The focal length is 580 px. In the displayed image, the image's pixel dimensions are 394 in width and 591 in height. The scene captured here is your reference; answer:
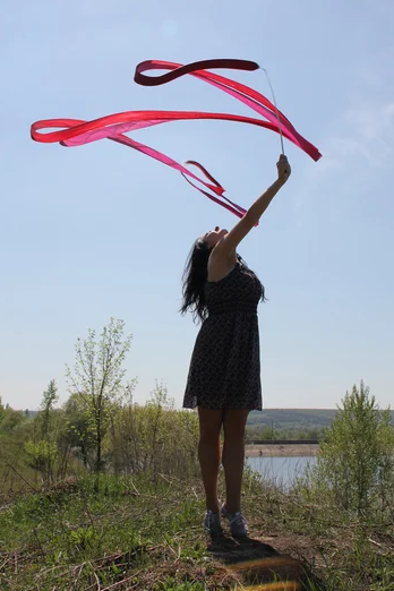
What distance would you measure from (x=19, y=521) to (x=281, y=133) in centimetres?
399

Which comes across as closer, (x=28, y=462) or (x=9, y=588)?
(x=9, y=588)

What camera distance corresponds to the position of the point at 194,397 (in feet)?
11.2

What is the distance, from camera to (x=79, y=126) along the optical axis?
11.8ft

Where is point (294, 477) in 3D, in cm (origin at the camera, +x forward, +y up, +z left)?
(602, -188, -101)

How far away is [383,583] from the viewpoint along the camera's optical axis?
2.45 metres

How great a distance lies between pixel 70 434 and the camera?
2424 centimetres

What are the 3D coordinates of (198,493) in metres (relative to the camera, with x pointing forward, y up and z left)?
(4.67, -1.58, -0.01)

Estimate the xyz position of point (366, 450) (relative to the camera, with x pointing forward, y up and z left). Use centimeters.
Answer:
(1927, -510, -558)

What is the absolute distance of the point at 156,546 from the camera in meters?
2.88

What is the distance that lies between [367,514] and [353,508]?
0.38 m

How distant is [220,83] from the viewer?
3.95 metres

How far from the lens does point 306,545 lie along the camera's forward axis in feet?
9.92

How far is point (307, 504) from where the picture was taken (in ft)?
13.4

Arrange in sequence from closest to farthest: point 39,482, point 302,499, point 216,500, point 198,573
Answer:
point 198,573, point 216,500, point 302,499, point 39,482

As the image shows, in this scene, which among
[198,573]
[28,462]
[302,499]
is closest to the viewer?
[198,573]

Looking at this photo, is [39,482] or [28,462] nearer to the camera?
[39,482]

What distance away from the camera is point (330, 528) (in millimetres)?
3405

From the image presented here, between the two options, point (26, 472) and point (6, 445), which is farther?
point (6, 445)

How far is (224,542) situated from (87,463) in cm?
1417

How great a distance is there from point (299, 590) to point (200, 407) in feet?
3.96

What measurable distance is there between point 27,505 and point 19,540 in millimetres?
1984

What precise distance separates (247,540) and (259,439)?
8364 mm
